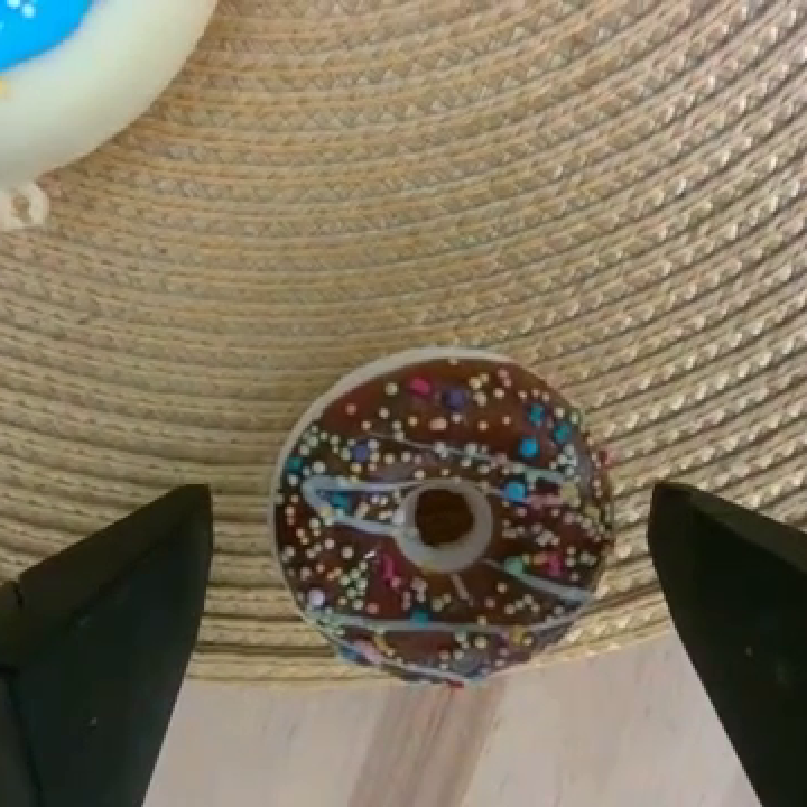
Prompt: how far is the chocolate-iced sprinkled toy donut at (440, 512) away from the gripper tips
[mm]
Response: 8 mm

